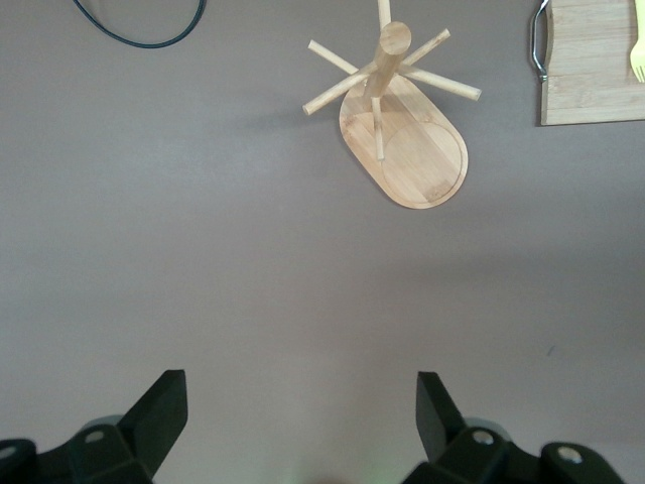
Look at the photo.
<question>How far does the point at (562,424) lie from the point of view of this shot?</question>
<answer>I'd estimate 65.9 centimetres.</answer>
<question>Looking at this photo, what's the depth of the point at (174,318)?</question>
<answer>Close to 65.3 centimetres.</answer>
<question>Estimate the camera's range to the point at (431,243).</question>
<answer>61.4 centimetres.</answer>
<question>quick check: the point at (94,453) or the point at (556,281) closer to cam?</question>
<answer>The point at (94,453) is the nearer one.</answer>
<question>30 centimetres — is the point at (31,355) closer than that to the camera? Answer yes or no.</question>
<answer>No.</answer>
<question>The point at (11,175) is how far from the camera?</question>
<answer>It's roughly 62.1 centimetres from the lens.</answer>
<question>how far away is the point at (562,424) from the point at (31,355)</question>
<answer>It's about 92.3 centimetres.</answer>
